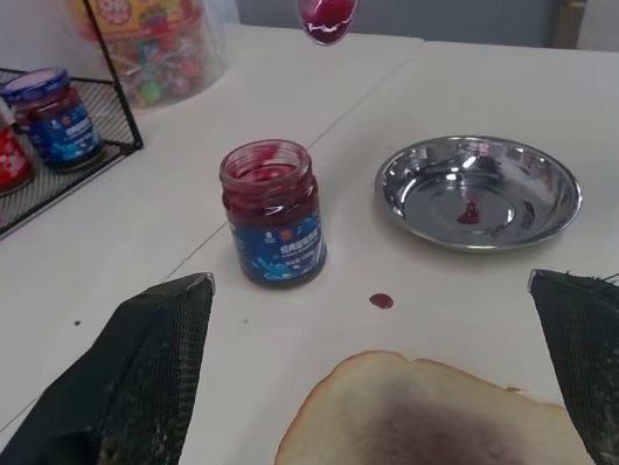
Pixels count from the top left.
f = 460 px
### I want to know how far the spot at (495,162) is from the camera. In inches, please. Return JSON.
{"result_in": 14.1}

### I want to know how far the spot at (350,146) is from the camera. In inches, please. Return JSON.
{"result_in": 17.1}

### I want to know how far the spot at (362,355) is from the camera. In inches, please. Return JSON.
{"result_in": 9.3}

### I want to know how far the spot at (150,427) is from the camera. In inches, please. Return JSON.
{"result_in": 2.7}

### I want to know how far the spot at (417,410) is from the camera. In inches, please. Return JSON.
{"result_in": 8.2}

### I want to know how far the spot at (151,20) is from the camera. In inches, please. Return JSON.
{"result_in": 20.2}

